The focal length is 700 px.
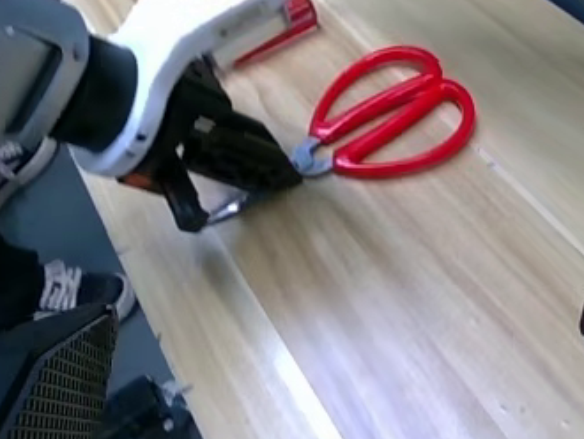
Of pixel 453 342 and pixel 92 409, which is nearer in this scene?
pixel 92 409

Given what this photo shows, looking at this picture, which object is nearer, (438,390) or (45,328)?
(45,328)

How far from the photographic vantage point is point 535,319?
299mm

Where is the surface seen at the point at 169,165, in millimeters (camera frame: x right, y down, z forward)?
(-56, -24, 321)

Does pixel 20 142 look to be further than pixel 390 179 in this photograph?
No

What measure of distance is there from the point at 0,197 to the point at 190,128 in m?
1.162

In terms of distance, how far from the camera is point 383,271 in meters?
0.334

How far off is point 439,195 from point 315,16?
0.161 meters

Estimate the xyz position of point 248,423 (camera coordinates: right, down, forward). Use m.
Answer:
(-0.019, 0.092, 0.307)

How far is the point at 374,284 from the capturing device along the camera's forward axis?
0.332 m

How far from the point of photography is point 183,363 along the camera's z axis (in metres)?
0.335

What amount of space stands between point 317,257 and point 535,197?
0.355 feet

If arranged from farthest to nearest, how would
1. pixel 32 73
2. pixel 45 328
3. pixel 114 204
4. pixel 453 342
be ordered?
pixel 114 204 → pixel 453 342 → pixel 32 73 → pixel 45 328

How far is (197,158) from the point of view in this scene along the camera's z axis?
33.6cm

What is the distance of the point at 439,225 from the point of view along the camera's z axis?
0.341 m

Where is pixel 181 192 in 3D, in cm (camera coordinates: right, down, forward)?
(-5.1, -1.2, 32.5)

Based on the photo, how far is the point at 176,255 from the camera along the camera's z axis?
37.4cm

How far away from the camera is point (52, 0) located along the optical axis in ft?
0.895

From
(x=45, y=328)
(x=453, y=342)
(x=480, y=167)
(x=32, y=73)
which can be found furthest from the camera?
(x=480, y=167)

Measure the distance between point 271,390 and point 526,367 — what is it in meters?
0.111

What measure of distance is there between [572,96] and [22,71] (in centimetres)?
26.7

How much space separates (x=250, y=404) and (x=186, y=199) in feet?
0.323

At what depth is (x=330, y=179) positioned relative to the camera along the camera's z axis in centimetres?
37.7
